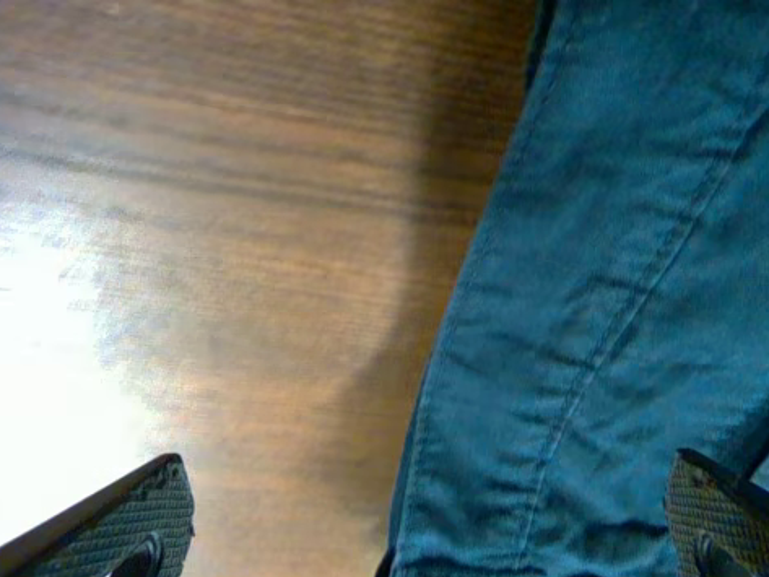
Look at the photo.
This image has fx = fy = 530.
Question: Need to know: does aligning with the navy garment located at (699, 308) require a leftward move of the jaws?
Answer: no

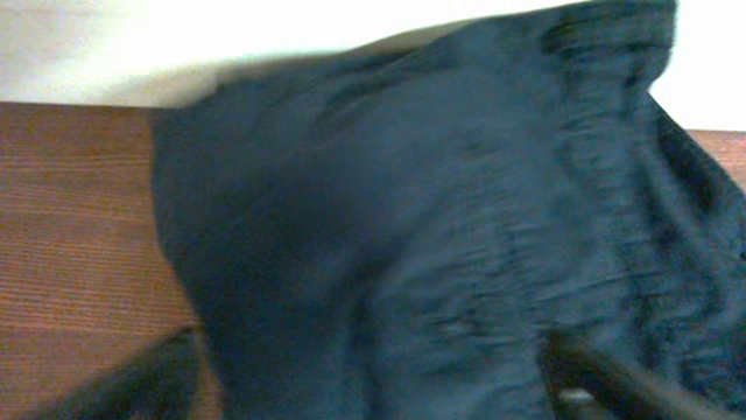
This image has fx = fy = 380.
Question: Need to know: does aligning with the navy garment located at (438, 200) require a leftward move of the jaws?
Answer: no

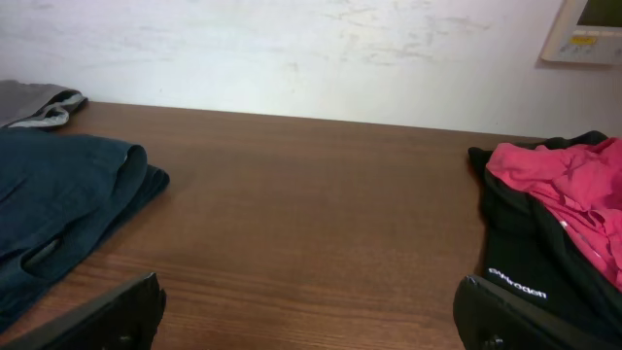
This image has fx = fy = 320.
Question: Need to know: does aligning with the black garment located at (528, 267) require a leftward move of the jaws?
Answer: no

